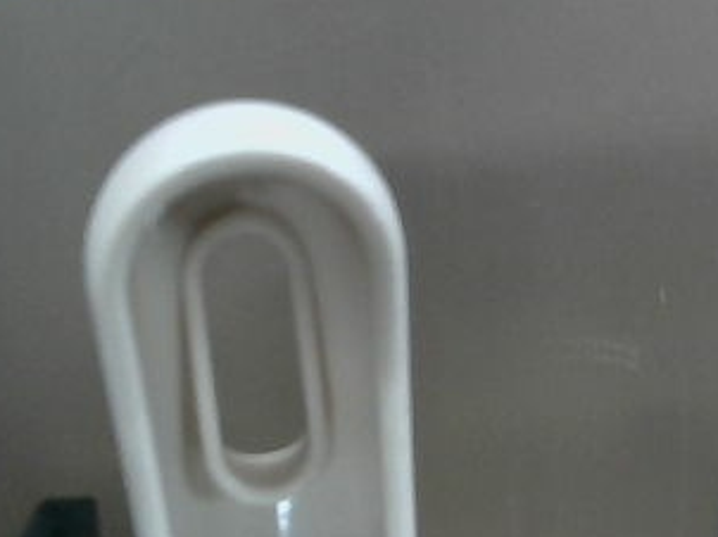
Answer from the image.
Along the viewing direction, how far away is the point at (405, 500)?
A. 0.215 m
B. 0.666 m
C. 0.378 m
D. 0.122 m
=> A. 0.215 m
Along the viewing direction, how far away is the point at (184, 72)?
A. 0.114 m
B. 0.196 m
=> B. 0.196 m
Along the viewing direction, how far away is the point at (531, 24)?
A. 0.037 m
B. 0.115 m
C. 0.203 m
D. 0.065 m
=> C. 0.203 m
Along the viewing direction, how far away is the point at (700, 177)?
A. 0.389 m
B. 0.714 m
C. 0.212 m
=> C. 0.212 m
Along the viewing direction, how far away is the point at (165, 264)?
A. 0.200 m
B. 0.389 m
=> A. 0.200 m
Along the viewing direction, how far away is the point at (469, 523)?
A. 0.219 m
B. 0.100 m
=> A. 0.219 m
